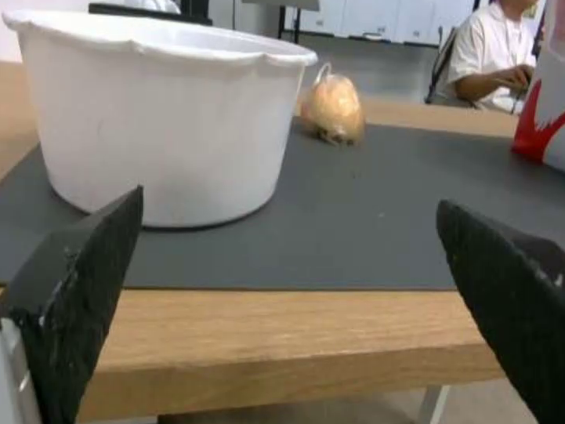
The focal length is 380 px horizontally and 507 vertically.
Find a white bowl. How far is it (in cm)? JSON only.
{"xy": [177, 109], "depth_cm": 23.4}
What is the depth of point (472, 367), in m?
0.24
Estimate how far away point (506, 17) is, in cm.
207.2
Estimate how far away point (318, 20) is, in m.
2.85
